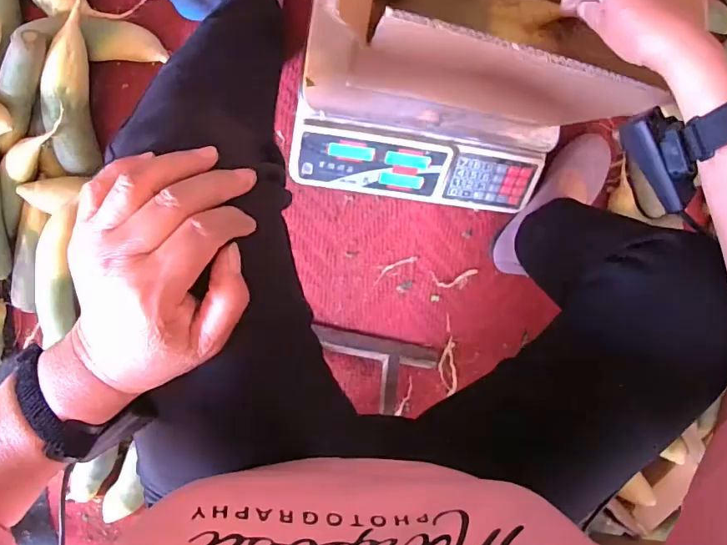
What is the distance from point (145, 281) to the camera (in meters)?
0.212

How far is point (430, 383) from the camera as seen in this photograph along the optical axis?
79.4 cm

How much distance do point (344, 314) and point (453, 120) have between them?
0.323m

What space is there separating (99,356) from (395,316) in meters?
0.552

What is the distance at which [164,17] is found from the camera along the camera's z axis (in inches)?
21.80

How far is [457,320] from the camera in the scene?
0.773 meters

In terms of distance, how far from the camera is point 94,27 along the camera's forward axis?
0.544m

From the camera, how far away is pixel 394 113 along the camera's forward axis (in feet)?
1.859

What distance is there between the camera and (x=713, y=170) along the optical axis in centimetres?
25.8

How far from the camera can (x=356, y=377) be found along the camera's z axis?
77.4cm

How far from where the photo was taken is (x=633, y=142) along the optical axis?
1.049ft

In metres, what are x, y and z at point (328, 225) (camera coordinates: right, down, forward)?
(-0.048, -0.065, 0.709)

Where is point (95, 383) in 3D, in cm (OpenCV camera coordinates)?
(-14.2, 6.5, 24.6)

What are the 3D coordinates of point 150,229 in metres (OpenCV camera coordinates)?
(-0.095, -0.018, 0.216)
